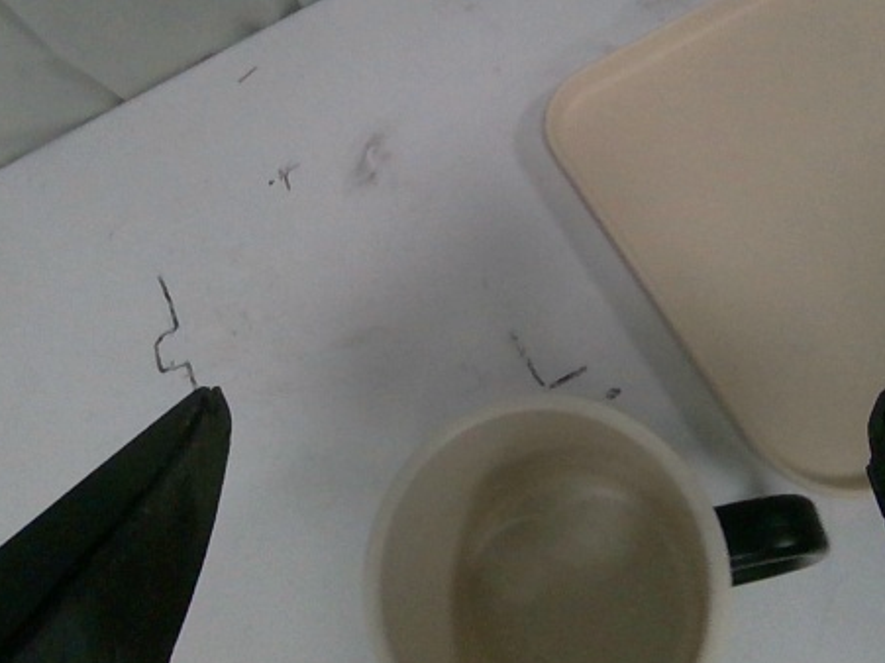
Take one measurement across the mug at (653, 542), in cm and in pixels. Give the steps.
Actual span ≈ 12.3 cm
Opposite edges: (369, 542), (825, 542)
Span in the image = 825 - 369 = 456 px
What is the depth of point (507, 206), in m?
0.36
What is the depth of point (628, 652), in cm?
25.9
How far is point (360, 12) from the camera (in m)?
0.44
